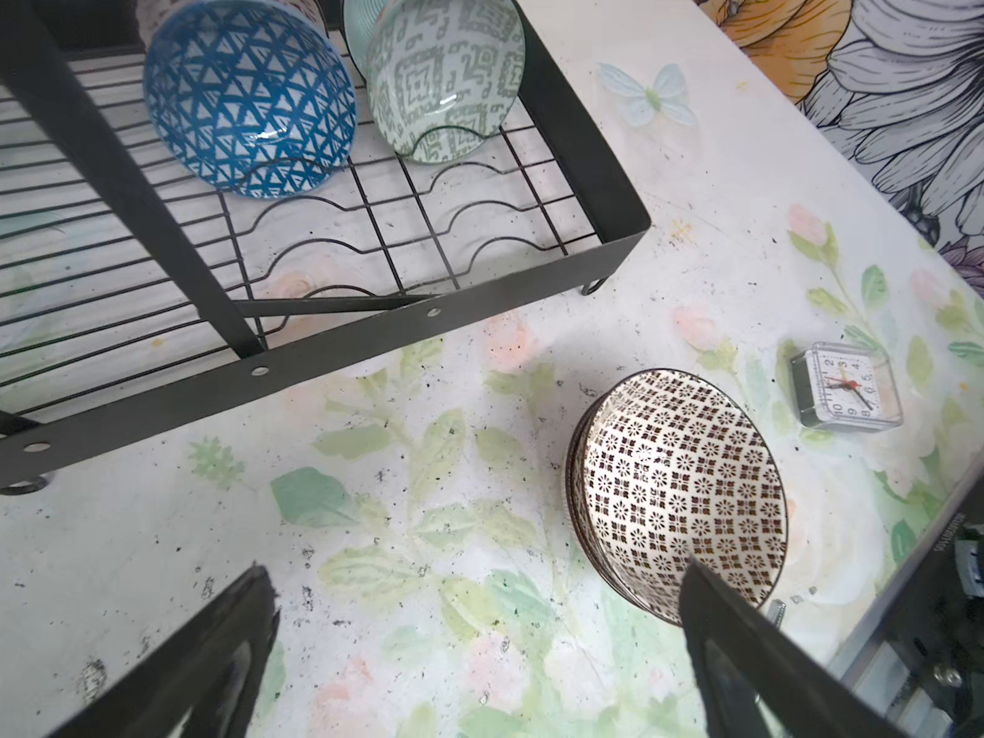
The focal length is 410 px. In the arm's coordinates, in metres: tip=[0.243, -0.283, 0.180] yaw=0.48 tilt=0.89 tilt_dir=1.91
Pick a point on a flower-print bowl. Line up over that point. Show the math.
Flower-print bowl: pixel (446, 57)
Where the gripper would land: (429, 566)
Error right in the picture ≈ -0.003 m
Error up in the picture ≈ 0.343 m
Picture right, in the arm's axes = (cos(yaw), sin(yaw)) = (cos(0.48), sin(0.48)) = (0.887, 0.462)
Picture up, in the arm's axes = (-sin(yaw), cos(yaw)) = (-0.462, 0.887)
Move = error right * picture right + error up * picture up = -0.003 * (0.887, 0.462) + 0.343 * (-0.462, 0.887) = (-0.161, 0.303) m
Target = tip + move = (0.243, -0.283) + (-0.161, 0.303) = (0.082, 0.020) m
Length of the move = sqrt((-0.161)^2 + 0.303^2) = 0.343 m
Lined up before moving (within 0.02 m)? 0.343 >= 0.02, so no
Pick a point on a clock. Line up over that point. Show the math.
Clock: pixel (844, 382)
Where the gripper would land: (429, 566)
Error right in the picture ≈ 0.311 m
Error up in the picture ≈ 0.114 m
Picture right, in the arm's axes = (cos(yaw), sin(yaw)) = (cos(0.48), sin(0.48)) = (0.887, 0.462)
Picture up, in the arm's axes = (-sin(yaw), cos(yaw)) = (-0.462, 0.887)
Move = error right * picture right + error up * picture up = 0.311 * (0.887, 0.462) + 0.114 * (-0.462, 0.887) = (0.223, 0.245) m
Target = tip + move = (0.243, -0.283) + (0.223, 0.245) = (0.466, -0.038) m
Length of the move = sqrt(0.223^2 + 0.245^2) = 0.331 m
Lined up before moving (within 0.02 m)? 0.331 >= 0.02, so no
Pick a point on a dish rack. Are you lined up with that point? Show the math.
Dish rack: pixel (119, 298)
Where the gripper would land: (429, 566)
Error right in the picture ≈ -0.203 m
Error up in the picture ≈ 0.149 m
Picture right, in the arm's axes = (cos(yaw), sin(yaw)) = (cos(0.48), sin(0.48)) = (0.887, 0.462)
Picture up, in the arm's axes = (-sin(yaw), cos(yaw)) = (-0.462, 0.887)
Move = error right * picture right + error up * picture up = -0.203 * (0.887, 0.462) + 0.149 * (-0.462, 0.887) = (-0.249, 0.038) m
Target = tip + move = (0.243, -0.283) + (-0.249, 0.038) = (-0.006, -0.245) m
Length of the move = sqrt((-0.249)^2 + 0.038^2) = 0.252 m
Lined up (within 0.02 m)? 0.252 >= 0.02, so no
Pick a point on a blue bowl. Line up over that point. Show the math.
Blue bowl: pixel (249, 88)
Where the gripper would land: (429, 566)
Error right in the picture ≈ -0.137 m
Error up in the picture ≈ 0.281 m
Picture right, in the arm's axes = (cos(yaw), sin(yaw)) = (cos(0.48), sin(0.48)) = (0.887, 0.462)
Picture up, in the arm's axes = (-sin(yaw), cos(yaw)) = (-0.462, 0.887)
Move = error right * picture right + error up * picture up = -0.137 * (0.887, 0.462) + 0.281 * (-0.462, 0.887) = (-0.251, 0.186) m
Target = tip + move = (0.243, -0.283) + (-0.251, 0.186) = (-0.008, -0.097) m
Length of the move = sqrt((-0.251)^2 + 0.186^2) = 0.312 m
Lined up before moving (within 0.02 m)? 0.312 >= 0.02, so no
